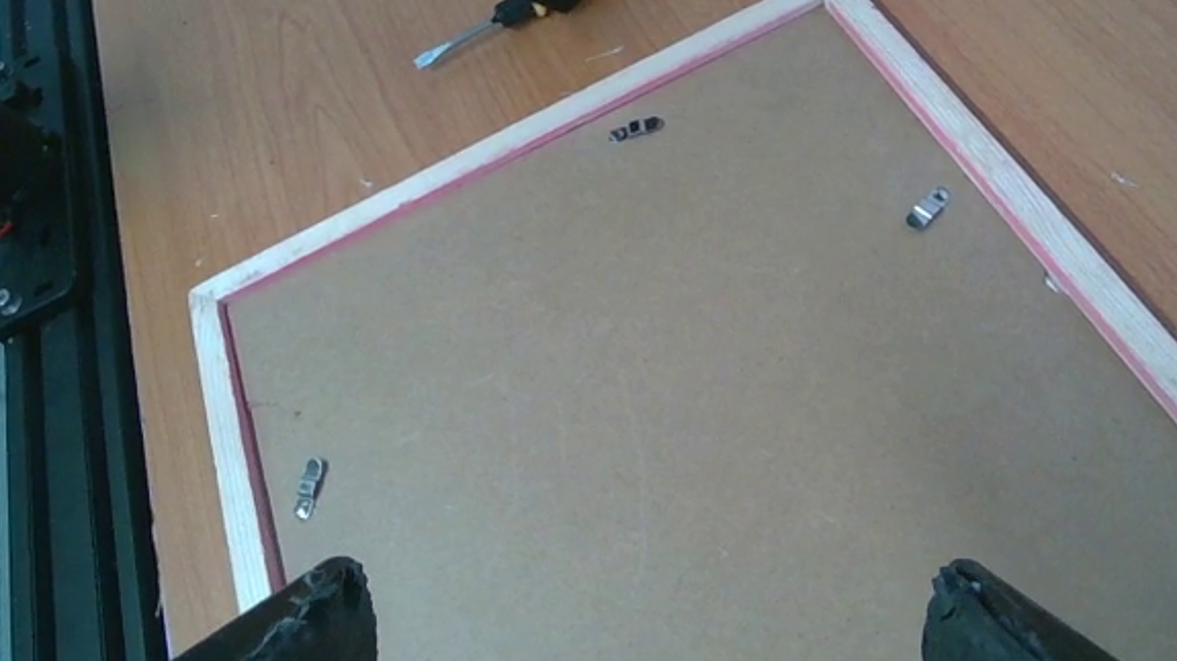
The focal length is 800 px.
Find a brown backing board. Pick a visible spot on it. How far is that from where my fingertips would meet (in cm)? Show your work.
Where the fingertips would meet: at (648, 590), depth: about 9.6 cm
Brown backing board: at (662, 418), depth: about 30.3 cm
Forward = object depth - fingertip depth = 30.3 - 9.6 = 20.7 cm
Right of the fingertips: about 0.8 cm
Down from the fingertips: about 0.6 cm
Total distance = sqrt(forward^2 + right^2 + down^2) = sqrt(20.7^2 + 0.8^2 + 0.6^2) = 20.7 cm
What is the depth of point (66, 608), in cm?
32.7
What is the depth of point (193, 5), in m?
0.490
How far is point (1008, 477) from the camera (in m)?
0.266
